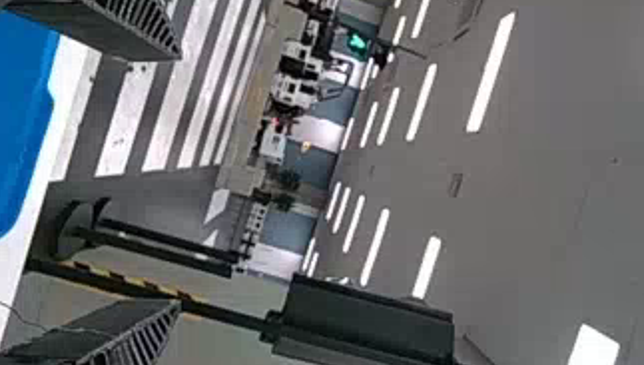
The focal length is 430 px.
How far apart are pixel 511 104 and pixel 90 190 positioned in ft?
10.649

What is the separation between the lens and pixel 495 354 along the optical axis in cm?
283.5

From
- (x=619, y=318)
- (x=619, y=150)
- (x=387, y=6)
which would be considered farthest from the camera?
(x=387, y=6)

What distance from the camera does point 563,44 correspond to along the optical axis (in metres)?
3.134

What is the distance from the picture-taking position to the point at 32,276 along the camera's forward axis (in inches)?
81.12

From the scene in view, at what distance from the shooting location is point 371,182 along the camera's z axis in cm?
805.2

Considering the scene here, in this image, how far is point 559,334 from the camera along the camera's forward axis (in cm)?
232.1

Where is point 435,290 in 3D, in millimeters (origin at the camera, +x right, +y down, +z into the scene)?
(1076, 1018, 4044)

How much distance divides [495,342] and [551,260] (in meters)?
0.717

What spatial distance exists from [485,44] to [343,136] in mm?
6424

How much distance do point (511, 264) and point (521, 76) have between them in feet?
5.463

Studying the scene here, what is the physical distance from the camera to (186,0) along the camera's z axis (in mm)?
2879

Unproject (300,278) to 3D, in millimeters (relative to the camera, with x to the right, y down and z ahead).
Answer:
(-85, 382, 1729)

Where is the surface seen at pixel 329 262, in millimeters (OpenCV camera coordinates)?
(180, 1696, 9194)

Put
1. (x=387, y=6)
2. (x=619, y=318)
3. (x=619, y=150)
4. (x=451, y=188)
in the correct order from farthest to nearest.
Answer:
(x=387, y=6) > (x=451, y=188) > (x=619, y=150) > (x=619, y=318)

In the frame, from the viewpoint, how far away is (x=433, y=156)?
204.61 inches

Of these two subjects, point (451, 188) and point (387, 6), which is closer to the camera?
point (451, 188)

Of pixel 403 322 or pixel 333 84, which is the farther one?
pixel 333 84

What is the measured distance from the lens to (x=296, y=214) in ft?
35.754

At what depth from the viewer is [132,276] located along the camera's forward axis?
238.2 centimetres

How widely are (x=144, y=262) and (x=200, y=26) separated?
6.064 ft

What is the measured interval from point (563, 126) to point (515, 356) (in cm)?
152.8

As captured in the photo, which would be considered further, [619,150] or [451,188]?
[451,188]
